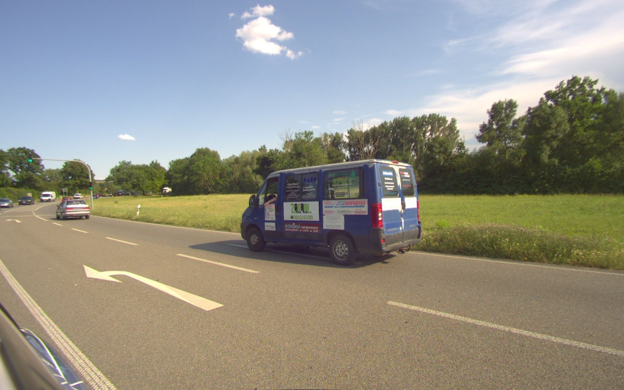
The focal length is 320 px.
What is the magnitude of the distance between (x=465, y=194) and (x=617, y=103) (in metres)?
39.3

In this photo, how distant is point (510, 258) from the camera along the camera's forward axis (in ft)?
23.3

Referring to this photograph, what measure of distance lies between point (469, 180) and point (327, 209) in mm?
2947

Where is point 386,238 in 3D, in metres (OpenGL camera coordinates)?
(1.52, -0.83, -6.18)

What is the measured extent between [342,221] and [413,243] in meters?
1.53

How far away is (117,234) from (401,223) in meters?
12.3

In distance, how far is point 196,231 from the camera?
46.7 ft

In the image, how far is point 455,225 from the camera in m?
5.69

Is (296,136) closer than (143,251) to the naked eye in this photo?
No

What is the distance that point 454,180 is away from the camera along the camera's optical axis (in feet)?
19.2

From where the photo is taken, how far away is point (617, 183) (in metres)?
29.1

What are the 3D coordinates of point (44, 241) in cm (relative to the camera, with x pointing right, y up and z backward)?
(-967, -169, -1194)

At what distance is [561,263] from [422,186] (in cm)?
352

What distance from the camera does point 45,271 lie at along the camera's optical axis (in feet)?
22.2

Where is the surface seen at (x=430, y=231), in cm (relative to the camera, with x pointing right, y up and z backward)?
(203, -60, -535)

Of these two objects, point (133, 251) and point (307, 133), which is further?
point (307, 133)

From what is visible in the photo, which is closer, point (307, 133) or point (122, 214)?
point (122, 214)

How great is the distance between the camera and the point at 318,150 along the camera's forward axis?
2812 inches

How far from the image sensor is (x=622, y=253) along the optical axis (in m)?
6.31

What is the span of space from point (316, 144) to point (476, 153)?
3377cm

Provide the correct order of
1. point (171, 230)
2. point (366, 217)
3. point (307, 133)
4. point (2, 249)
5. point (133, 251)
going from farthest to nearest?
point (307, 133)
point (171, 230)
point (2, 249)
point (133, 251)
point (366, 217)

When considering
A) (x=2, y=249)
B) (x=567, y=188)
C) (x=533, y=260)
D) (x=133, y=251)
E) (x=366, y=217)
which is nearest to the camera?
(x=366, y=217)

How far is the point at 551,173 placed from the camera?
33348mm
